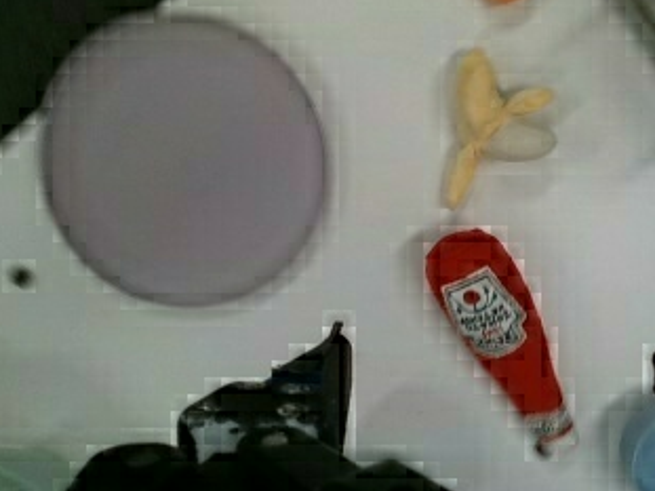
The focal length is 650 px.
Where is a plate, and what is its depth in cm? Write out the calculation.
Pixel: (182, 156)
Endpoints: (184, 17), (184, 304)
Size in the image = 304 - 17 = 287 px
Real size ≈ 23.1 cm
Distance from the camera = focal length * real size / size in the image = 650 * 23.1 / 287 = 52.3 cm
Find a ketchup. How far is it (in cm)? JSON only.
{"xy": [495, 325], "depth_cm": 52.8}
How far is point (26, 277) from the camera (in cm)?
55.2
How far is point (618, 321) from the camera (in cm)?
57.3
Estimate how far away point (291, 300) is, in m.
0.567
